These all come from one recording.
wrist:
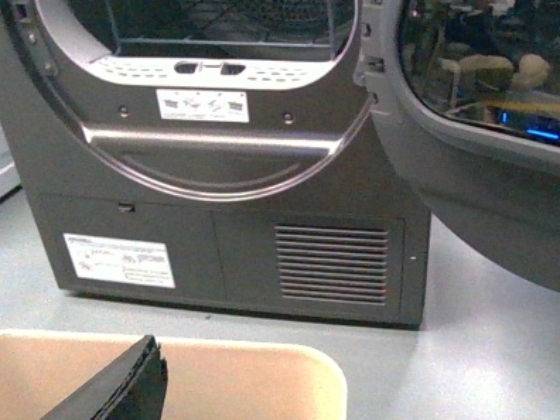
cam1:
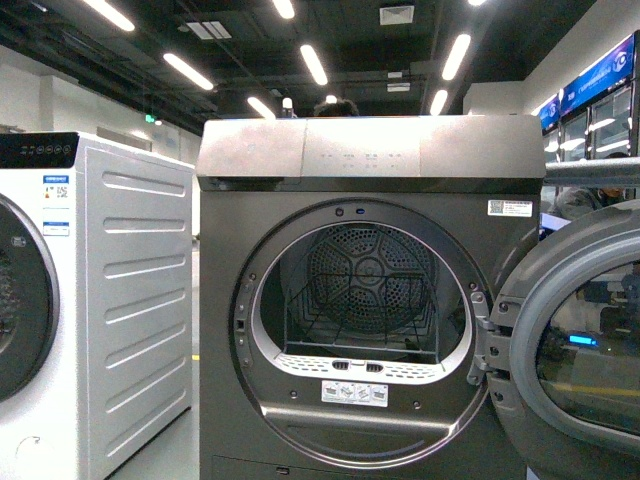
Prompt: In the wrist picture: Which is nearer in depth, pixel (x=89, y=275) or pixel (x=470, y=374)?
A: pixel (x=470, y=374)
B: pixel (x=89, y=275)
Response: A: pixel (x=470, y=374)

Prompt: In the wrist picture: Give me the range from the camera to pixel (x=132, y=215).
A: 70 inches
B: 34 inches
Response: B: 34 inches

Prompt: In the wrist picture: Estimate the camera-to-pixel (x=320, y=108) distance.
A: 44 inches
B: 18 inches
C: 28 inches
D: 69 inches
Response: C: 28 inches

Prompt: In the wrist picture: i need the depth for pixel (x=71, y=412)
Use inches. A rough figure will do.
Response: 3 inches

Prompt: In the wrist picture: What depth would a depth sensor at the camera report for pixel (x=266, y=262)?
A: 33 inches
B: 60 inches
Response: A: 33 inches

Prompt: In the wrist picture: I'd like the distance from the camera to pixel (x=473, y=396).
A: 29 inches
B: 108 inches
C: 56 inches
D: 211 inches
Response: A: 29 inches

